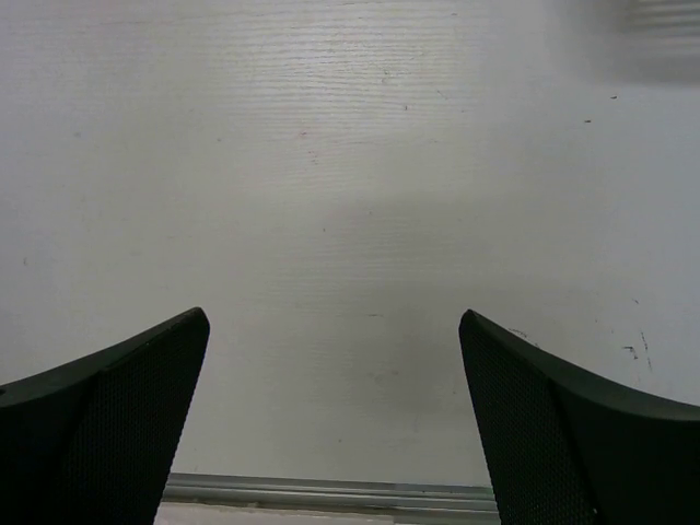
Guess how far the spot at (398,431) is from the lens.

~36.4 cm.

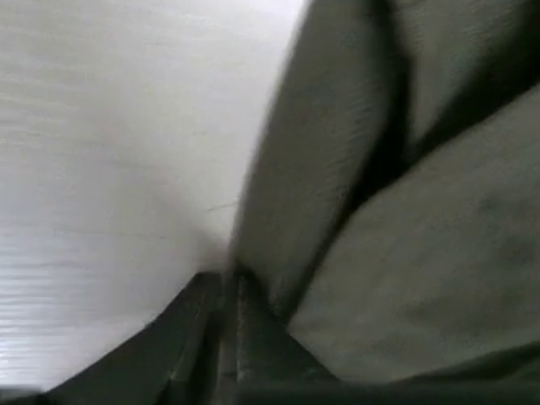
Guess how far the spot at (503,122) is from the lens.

~11.9 cm.

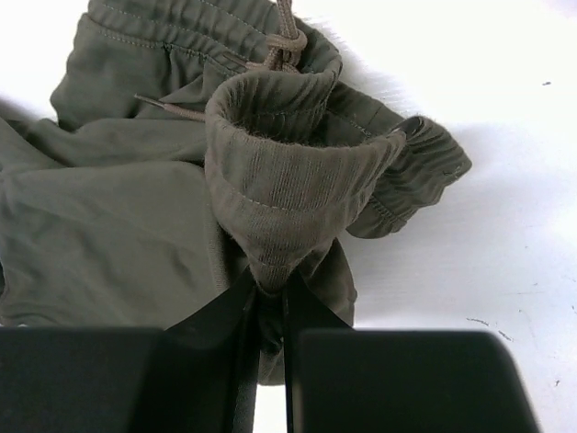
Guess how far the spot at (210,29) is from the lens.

~21.9 cm.

